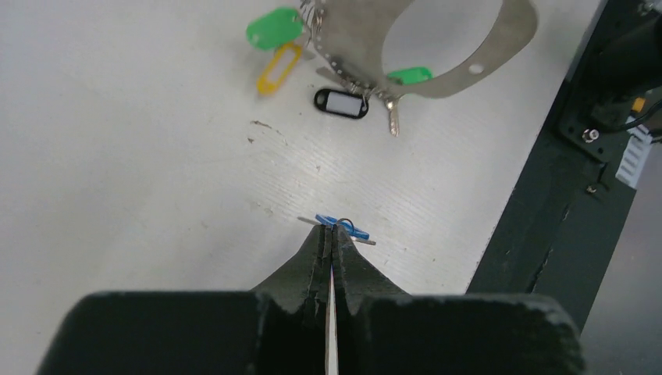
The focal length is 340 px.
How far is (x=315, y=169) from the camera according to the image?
29.1 cm

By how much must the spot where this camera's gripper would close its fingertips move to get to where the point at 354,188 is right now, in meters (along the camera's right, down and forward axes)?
(0.018, -0.019, 0.147)

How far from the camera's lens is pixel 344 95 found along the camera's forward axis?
0.30 metres

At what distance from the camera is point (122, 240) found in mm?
257

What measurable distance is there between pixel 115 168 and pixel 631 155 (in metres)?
0.50

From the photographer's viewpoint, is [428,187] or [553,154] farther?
[553,154]

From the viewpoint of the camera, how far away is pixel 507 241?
0.32 metres

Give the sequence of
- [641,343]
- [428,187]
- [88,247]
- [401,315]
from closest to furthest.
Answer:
1. [401,315]
2. [88,247]
3. [428,187]
4. [641,343]

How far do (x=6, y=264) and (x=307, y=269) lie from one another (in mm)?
276

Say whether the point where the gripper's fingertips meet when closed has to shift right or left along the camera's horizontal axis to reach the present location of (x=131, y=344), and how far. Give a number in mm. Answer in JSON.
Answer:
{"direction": "left", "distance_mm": 17}

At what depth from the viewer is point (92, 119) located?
261 mm

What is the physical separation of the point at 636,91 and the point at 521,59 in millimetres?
113

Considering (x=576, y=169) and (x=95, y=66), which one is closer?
(x=95, y=66)

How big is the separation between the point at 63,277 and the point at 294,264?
0.25m

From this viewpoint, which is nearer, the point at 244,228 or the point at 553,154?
the point at 244,228

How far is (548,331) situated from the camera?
31mm

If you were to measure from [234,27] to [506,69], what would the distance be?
264 millimetres

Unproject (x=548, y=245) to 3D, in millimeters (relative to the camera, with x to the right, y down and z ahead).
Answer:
(209, 55, 329)

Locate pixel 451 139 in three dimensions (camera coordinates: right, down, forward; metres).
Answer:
(0.109, -0.047, 0.319)

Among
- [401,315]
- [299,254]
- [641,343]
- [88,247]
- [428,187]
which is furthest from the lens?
[641,343]

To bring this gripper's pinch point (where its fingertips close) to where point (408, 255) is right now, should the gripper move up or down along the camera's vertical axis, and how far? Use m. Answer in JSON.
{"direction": "down", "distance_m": 0.040}

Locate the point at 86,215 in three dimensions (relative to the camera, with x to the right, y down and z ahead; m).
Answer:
(-0.189, 0.019, 0.254)

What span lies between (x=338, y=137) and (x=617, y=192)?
0.30 m

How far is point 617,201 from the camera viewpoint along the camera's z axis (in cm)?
34.9

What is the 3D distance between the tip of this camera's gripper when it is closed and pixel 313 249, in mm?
41

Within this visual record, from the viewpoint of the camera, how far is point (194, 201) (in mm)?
270

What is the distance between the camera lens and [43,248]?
0.25 meters
